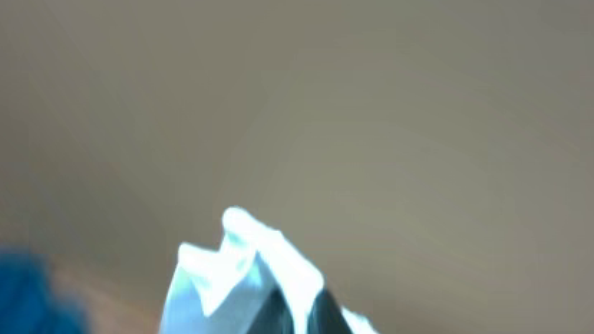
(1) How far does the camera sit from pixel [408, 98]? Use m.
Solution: 0.358 m
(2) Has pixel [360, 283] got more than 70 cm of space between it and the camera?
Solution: Nope
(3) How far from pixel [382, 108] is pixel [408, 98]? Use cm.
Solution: 2.2 cm
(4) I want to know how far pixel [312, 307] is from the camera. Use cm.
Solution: 8.4 cm
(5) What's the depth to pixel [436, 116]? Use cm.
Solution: 36.0 cm
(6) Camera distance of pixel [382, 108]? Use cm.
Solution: 36.8 cm
